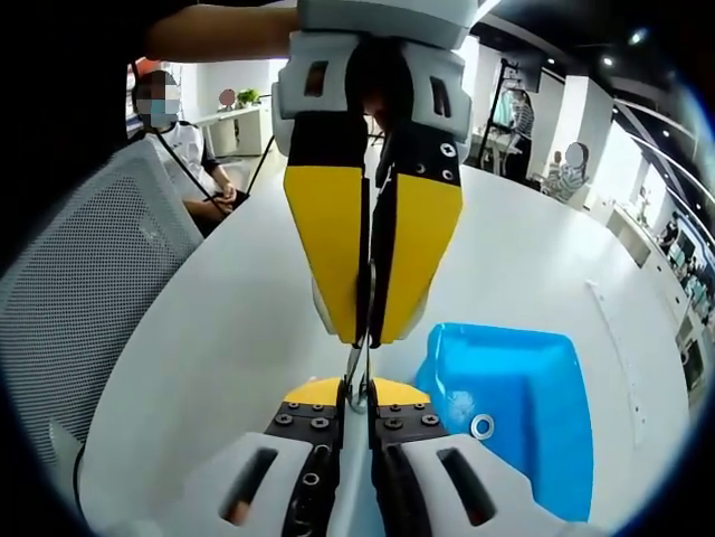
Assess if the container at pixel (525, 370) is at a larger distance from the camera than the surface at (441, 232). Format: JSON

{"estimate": true}

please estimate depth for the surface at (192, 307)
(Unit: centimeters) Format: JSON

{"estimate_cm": 17.5}

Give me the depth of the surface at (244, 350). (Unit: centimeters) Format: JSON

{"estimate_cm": 15.5}

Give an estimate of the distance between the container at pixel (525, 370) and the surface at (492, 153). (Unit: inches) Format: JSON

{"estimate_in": 90.2}

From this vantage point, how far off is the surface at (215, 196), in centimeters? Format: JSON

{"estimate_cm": 67.5}

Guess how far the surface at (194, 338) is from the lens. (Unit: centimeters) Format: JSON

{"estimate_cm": 15.4}

